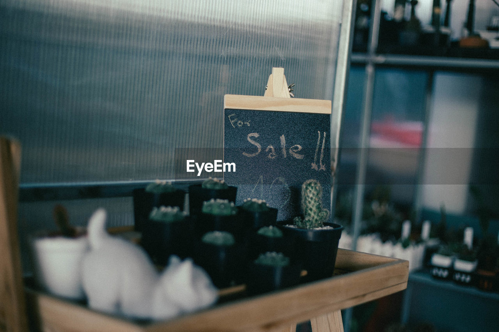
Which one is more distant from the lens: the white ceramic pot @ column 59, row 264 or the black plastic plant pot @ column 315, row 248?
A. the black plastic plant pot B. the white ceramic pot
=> A
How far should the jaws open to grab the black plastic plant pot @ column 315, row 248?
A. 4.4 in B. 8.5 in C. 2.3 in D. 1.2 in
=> C
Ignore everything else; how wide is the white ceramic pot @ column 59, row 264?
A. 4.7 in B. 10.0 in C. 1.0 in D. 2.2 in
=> D
